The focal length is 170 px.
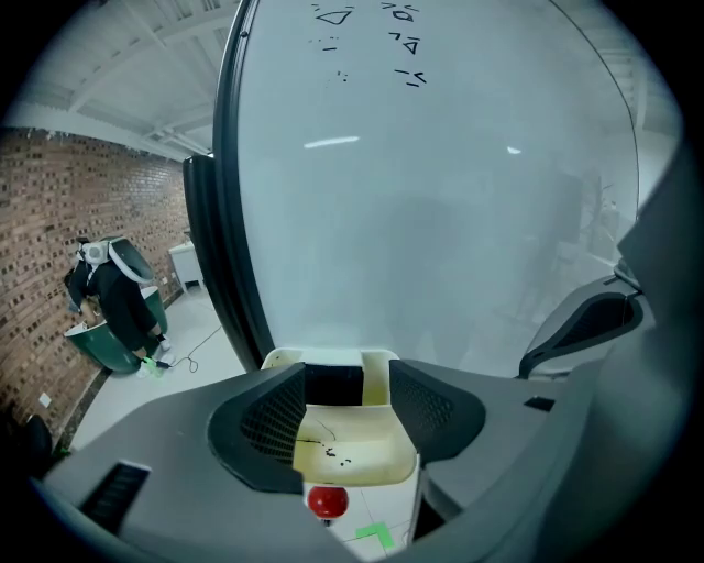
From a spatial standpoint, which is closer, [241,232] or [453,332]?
[241,232]

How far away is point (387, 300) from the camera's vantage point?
0.13 metres

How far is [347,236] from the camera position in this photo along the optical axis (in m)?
0.11

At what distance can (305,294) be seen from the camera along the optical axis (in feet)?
0.41

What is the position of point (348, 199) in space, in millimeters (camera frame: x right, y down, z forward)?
(-1, -49, 98)

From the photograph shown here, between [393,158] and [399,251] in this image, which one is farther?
[399,251]

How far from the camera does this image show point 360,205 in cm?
9.9

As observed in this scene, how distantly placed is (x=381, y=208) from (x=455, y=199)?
0.177 feet

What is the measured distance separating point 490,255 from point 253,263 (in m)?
0.19

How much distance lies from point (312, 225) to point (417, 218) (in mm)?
69

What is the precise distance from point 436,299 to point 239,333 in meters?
0.17

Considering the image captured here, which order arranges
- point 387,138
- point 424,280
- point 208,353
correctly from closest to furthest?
1. point 387,138
2. point 424,280
3. point 208,353

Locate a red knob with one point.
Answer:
(327, 503)

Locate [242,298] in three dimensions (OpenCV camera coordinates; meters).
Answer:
(-0.086, 0.016, 0.120)

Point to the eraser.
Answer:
(332, 386)

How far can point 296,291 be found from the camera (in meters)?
0.12

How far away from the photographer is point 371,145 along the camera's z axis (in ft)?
0.28

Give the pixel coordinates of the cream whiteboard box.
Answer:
[363, 452]

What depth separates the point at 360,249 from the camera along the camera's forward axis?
0.11m

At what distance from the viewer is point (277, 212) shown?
0.10 m
